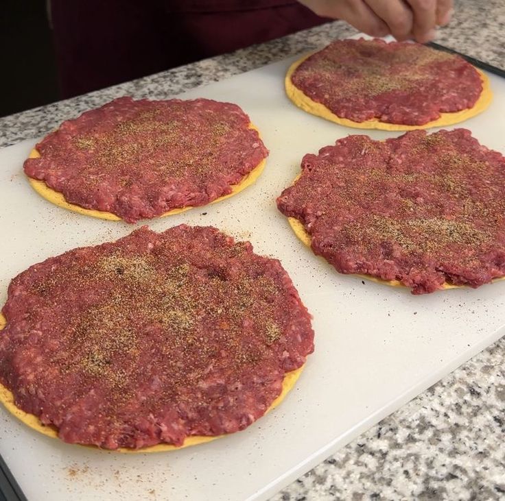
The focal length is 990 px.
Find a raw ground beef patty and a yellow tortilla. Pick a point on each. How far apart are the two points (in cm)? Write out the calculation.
Raw ground beef patty: pixel (147, 155), depth ≈ 58.9 cm
Yellow tortilla: pixel (110, 216), depth ≈ 56.0 cm
Offset in the image plane ≈ 4.2 cm
Depth offset = 58.9 - 56.0 = 2.9 cm
Total distance = sqrt(offset in the image plane^2 + depth offset^2) = sqrt(4.2^2 + 2.9^2) = 5.1 cm
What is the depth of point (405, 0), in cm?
61.9
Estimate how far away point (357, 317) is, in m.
0.509
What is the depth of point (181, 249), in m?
0.526
